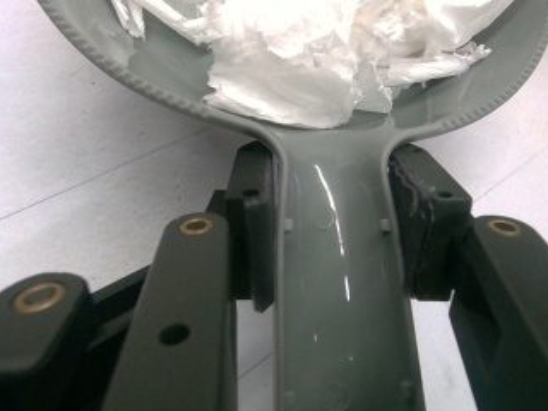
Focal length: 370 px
Prompt: depth from camera for the spot at [151, 351]
Response: 5.1 centimeters

Prompt: What is the distance between the camera and the spot at [339, 266]?
Response: 8.6 centimeters

Prompt: The spot at [482, 86] — depth?
Response: 10.8 centimeters

Prompt: So which is further, the spot at [84, 384] or the spot at [107, 84]?
Response: the spot at [107, 84]

Prompt: Tell me the distance from the viewpoint to the spot at [514, 189].
Response: 17.1 centimeters

Prompt: Can you tell how far the spot at [495, 194] is from the camera?
Response: 16.9 centimeters

Prompt: How distant is the spot at [514, 189] from the spot at [107, 84]?
Response: 19.4 centimeters

Prompt: Distance of the spot at [151, 351] relative to the spot at [495, 194]?
Response: 17.1 centimeters

